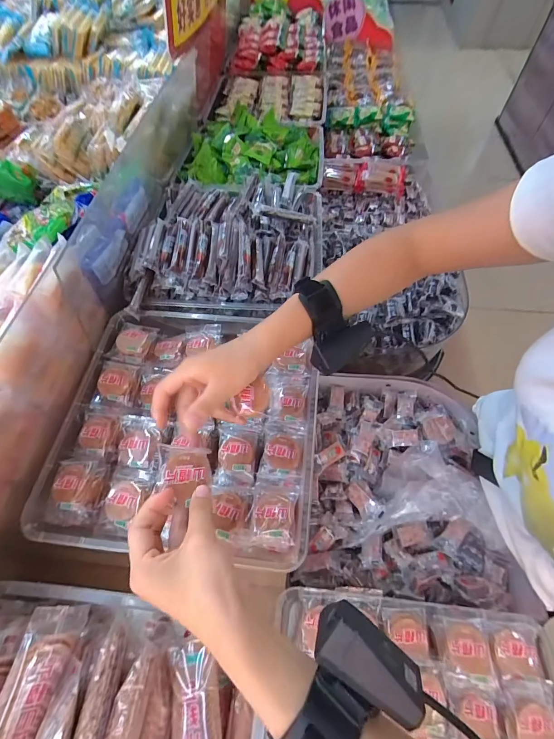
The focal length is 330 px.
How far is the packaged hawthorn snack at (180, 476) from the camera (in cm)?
29.0
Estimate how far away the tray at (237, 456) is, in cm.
41.9
